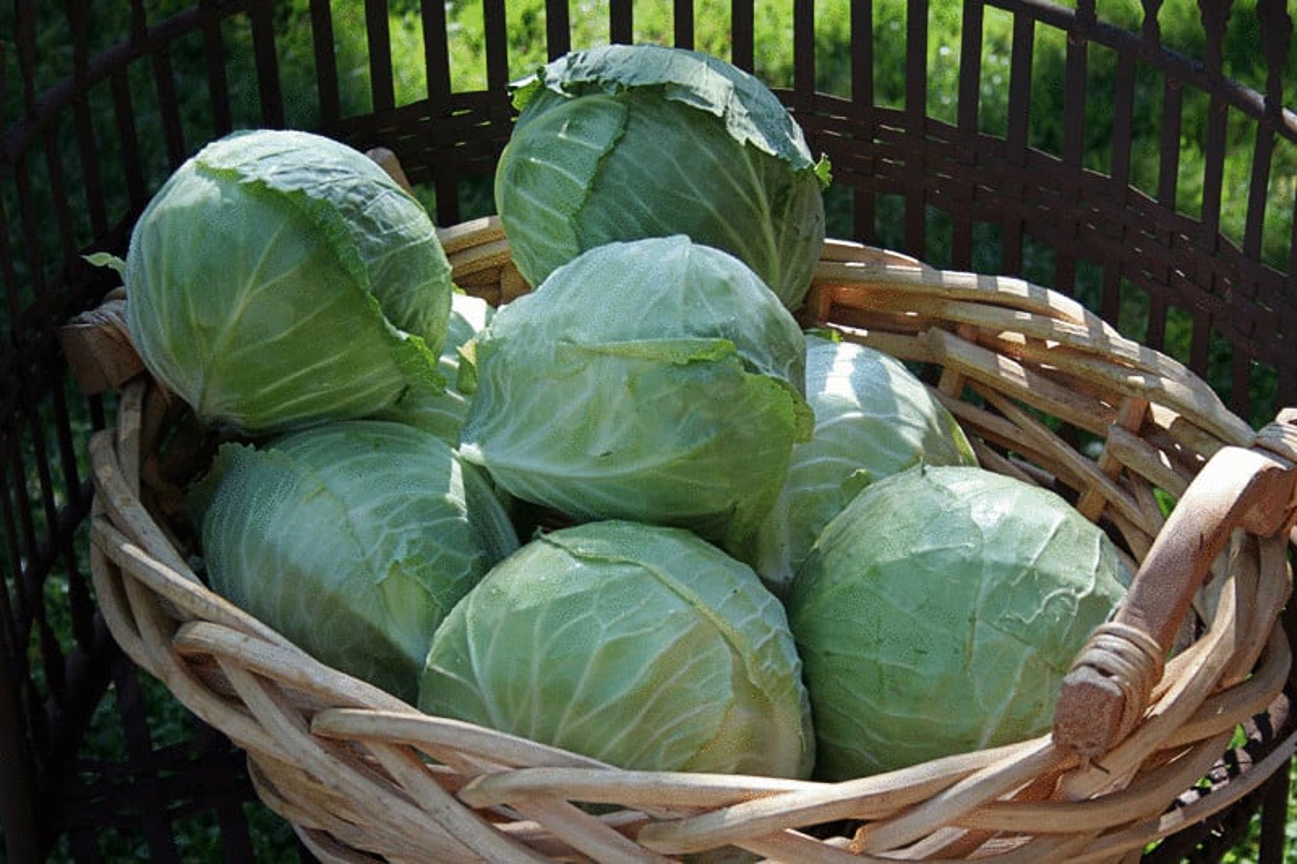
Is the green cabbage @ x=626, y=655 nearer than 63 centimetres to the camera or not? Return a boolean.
False
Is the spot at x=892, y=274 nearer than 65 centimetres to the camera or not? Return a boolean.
False
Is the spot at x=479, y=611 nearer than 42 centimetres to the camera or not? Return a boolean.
False
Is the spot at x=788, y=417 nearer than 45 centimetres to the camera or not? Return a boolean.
False
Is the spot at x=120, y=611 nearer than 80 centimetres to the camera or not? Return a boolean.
False
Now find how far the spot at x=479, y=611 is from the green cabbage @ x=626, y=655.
7.3 centimetres
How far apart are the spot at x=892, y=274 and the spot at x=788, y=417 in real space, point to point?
30.9 centimetres
